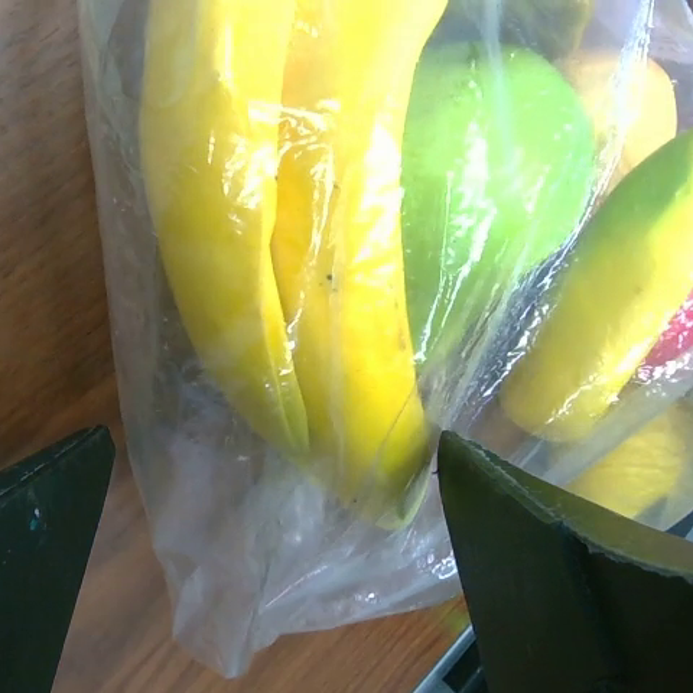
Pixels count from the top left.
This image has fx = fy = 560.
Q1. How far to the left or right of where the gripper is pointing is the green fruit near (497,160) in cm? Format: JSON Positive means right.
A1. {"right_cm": 5.5}

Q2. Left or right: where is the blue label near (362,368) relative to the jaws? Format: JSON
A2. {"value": null}

